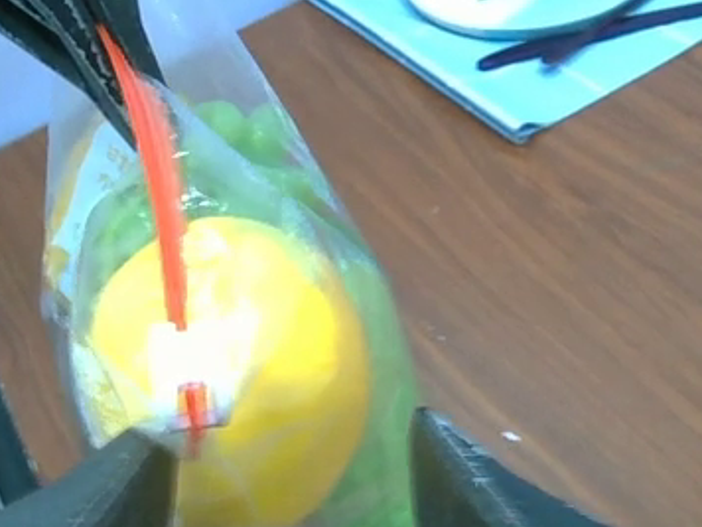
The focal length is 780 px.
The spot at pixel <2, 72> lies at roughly 643 millimetres from the camera.
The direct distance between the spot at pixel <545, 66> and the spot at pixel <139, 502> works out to 553 millimetres.
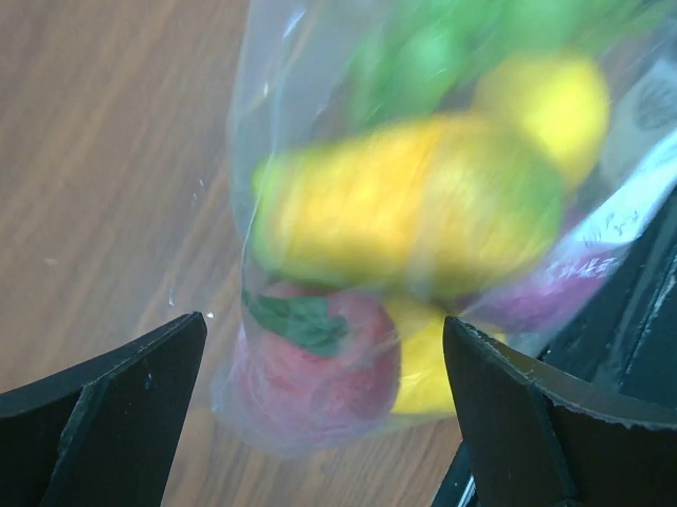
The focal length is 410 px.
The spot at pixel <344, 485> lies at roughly 278 millimetres from the camera.
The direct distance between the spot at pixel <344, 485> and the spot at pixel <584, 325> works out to 203 millimetres.
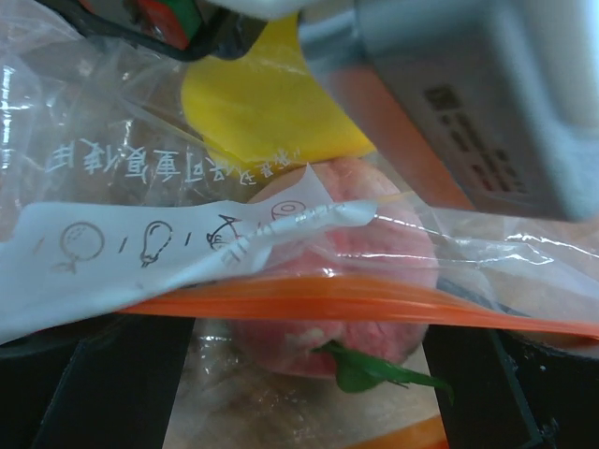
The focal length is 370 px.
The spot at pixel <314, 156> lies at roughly 122 millimetres from the camera.
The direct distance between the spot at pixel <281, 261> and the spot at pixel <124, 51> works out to 104 millimetres.
